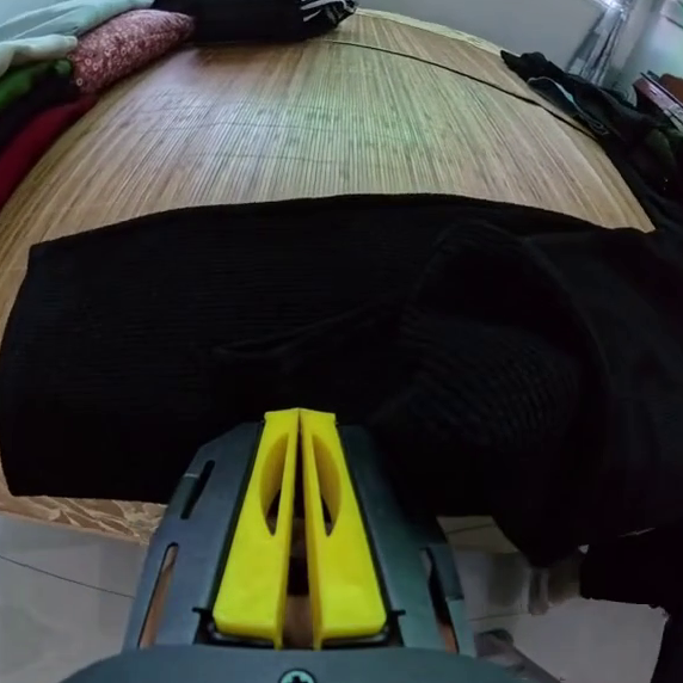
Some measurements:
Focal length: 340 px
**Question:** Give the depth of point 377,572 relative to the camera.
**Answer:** The depth is 6.3 cm.

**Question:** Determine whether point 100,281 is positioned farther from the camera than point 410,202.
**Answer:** nope

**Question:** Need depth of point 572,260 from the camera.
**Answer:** Around 29.1 cm.

